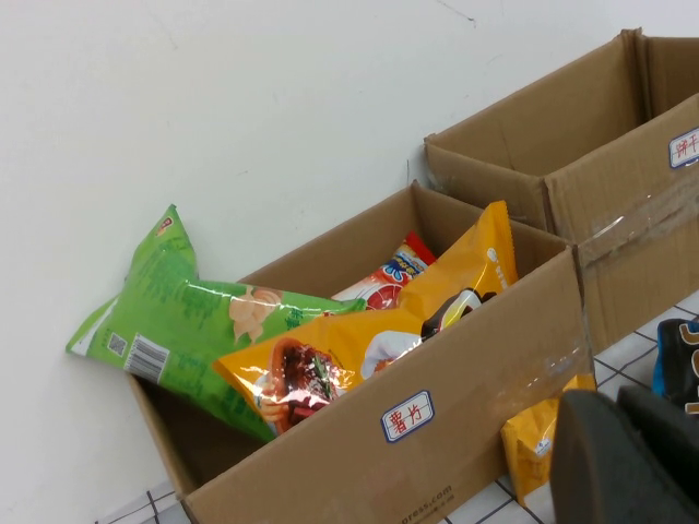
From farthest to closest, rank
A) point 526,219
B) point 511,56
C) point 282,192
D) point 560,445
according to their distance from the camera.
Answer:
1. point 511,56
2. point 282,192
3. point 526,219
4. point 560,445

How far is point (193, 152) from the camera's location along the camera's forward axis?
0.541 meters

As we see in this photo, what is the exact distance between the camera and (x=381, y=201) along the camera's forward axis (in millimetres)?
632

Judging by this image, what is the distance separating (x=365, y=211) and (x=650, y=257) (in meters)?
0.251

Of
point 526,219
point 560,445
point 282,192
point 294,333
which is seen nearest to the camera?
point 560,445

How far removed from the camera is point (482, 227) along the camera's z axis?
0.486 m

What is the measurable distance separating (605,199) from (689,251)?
12.2cm

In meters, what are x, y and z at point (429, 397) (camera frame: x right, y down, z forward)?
(0.056, 0.084, 0.437)

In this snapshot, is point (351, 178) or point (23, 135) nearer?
point (23, 135)

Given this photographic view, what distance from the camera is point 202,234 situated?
56.5 centimetres

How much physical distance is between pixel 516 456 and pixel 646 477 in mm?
410

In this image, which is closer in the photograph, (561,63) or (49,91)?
(49,91)

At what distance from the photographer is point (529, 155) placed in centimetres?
68.8

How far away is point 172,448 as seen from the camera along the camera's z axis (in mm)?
480

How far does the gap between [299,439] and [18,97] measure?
313 millimetres

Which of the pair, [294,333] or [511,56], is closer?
[294,333]

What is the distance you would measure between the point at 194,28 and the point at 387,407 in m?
0.323

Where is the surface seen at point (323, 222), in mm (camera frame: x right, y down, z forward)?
(-20, -46, 617)

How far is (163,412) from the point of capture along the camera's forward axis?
0.569 metres

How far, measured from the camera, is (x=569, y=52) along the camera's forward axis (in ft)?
2.273

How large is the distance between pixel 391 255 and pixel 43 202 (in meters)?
0.312

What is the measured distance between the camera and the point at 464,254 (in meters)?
0.477

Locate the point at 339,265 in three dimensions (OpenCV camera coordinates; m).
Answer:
(-0.006, -0.005, 0.623)
